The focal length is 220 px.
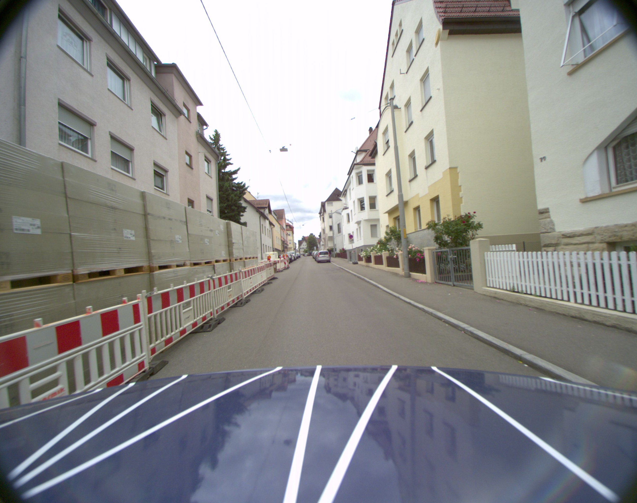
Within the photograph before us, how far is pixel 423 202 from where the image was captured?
41.5 feet

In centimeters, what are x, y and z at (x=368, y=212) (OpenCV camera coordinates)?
(569, -488, 2627)

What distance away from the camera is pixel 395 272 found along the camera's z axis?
1196 centimetres

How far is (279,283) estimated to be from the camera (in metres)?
12.1

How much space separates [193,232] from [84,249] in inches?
101

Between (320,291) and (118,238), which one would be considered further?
(320,291)

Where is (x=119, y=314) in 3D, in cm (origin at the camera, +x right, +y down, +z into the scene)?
(-246, 75, 274)

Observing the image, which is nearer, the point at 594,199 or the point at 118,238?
the point at 118,238

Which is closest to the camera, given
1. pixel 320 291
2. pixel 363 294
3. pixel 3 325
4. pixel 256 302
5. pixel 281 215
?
pixel 3 325

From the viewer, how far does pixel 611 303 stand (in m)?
3.46

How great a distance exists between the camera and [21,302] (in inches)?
91.8

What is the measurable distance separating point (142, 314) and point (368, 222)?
25360 millimetres

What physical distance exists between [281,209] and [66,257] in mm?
64293

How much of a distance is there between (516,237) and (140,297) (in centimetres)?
1348

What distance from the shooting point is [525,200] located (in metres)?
10.2

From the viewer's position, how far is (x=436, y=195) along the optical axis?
444 inches

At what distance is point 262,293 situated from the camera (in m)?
9.38

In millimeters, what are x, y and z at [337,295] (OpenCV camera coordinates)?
(663, 1532, 8281)

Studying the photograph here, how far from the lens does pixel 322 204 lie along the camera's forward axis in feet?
215

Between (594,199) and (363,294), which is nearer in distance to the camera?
(594,199)

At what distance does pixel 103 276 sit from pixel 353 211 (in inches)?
1201

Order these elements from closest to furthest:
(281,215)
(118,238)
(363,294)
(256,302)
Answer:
(118,238) → (256,302) → (363,294) → (281,215)

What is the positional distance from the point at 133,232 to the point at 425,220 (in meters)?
12.8
